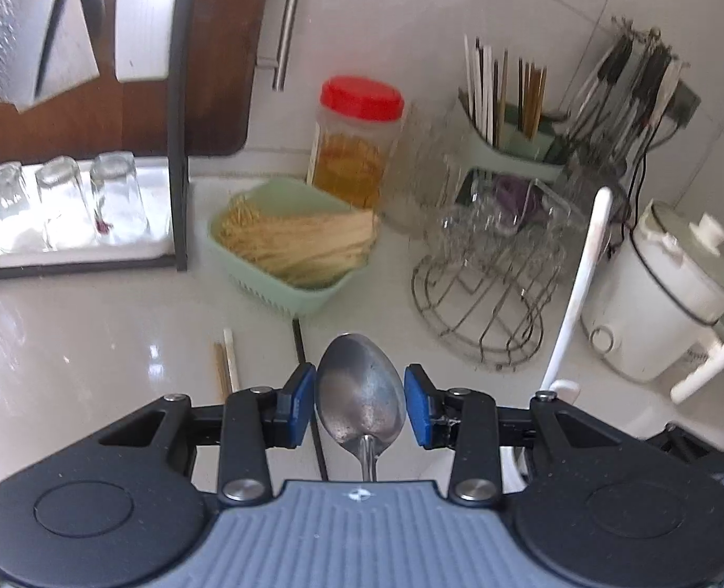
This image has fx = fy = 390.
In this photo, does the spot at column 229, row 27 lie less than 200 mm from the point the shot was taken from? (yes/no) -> No
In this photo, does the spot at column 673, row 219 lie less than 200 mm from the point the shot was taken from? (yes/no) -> No
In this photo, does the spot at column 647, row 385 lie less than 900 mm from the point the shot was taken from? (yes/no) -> Yes
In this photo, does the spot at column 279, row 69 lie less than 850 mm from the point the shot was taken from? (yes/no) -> Yes
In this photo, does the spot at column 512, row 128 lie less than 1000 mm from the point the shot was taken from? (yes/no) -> Yes
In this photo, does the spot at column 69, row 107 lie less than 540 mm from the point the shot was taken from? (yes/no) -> Yes
